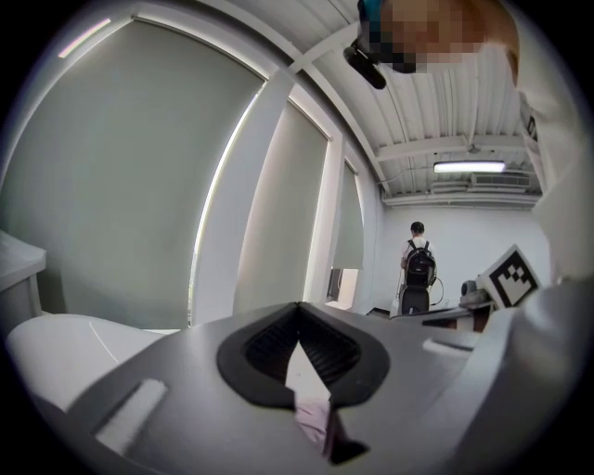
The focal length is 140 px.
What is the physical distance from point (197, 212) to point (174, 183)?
20.3 cm

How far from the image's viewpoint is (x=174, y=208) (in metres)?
0.568

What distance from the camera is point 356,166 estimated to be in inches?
75.07

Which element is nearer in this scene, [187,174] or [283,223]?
[187,174]

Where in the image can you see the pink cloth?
[314, 417]

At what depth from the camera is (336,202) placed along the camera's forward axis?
1315mm

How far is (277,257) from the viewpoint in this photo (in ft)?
3.554

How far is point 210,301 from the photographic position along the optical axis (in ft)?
1.968

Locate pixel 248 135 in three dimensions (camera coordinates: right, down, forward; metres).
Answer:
(-0.311, -0.602, 0.699)

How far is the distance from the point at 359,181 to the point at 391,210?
147.0 cm

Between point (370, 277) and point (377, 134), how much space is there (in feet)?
7.469

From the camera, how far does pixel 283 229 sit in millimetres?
1114

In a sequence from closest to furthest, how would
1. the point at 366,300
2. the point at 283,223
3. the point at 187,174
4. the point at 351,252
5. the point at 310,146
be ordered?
the point at 187,174, the point at 283,223, the point at 310,146, the point at 351,252, the point at 366,300

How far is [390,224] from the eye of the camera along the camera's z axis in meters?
2.844

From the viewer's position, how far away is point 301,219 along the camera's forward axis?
1254mm

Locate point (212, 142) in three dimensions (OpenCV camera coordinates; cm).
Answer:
(-52.8, -56.6, 66.1)

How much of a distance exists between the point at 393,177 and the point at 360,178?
3.005 feet

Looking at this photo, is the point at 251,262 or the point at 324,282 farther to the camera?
the point at 324,282
